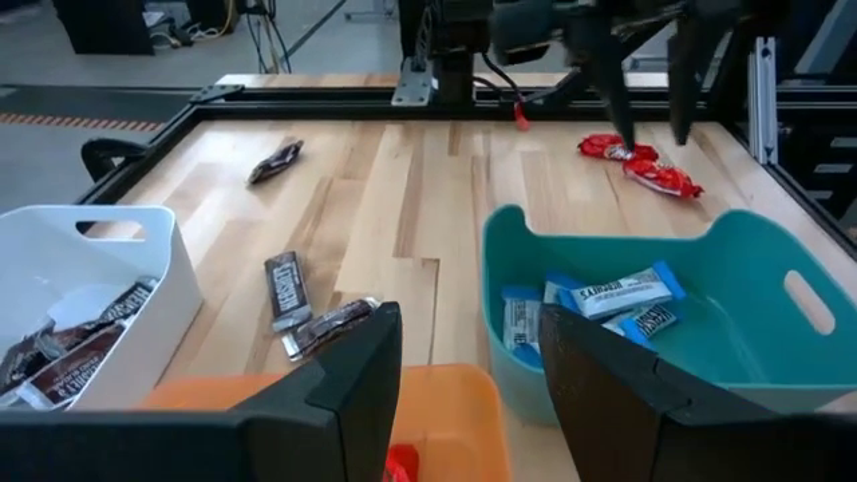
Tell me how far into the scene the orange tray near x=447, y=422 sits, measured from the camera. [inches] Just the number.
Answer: 10.1
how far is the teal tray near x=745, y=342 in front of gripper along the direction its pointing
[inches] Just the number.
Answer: 6.6
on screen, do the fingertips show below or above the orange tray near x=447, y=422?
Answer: above
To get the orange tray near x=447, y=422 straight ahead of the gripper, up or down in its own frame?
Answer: down
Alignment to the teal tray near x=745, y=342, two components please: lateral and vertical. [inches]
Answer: 8.3 to the right / 4.4 down
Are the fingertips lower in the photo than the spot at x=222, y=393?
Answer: no
